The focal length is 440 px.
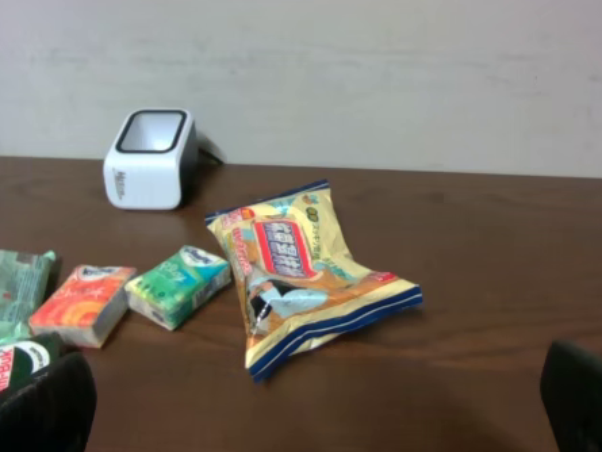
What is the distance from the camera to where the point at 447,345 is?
319 millimetres

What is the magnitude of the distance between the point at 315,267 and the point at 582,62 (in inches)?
16.39

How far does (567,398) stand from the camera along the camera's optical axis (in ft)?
0.279

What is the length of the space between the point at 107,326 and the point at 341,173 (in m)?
0.361

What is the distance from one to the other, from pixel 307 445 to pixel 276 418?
27 millimetres

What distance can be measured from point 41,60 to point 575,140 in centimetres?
70.7

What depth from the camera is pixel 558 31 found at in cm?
49.3

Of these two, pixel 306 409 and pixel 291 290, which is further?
pixel 291 290

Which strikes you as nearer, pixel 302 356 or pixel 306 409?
pixel 306 409

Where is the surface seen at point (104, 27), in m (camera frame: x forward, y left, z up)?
(0.558, 0.247, 0.250)

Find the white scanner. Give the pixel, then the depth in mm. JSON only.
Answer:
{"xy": [152, 160], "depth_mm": 487}

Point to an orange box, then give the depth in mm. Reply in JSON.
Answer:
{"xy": [84, 306], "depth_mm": 324}

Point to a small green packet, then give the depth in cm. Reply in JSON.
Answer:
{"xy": [186, 286], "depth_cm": 34.3}

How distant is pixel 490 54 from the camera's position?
1.690ft

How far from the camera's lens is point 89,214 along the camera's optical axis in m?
0.506

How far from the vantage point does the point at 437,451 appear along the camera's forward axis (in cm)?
24.9

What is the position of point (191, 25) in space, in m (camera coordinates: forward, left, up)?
(0.543, 0.135, 0.247)

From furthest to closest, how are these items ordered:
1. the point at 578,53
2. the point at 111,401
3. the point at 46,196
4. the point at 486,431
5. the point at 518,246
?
the point at 46,196
the point at 578,53
the point at 518,246
the point at 111,401
the point at 486,431

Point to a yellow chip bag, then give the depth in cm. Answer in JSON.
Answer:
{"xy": [301, 272], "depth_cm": 34.7}

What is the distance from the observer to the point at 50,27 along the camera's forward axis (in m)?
0.567

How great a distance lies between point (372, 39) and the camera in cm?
52.3
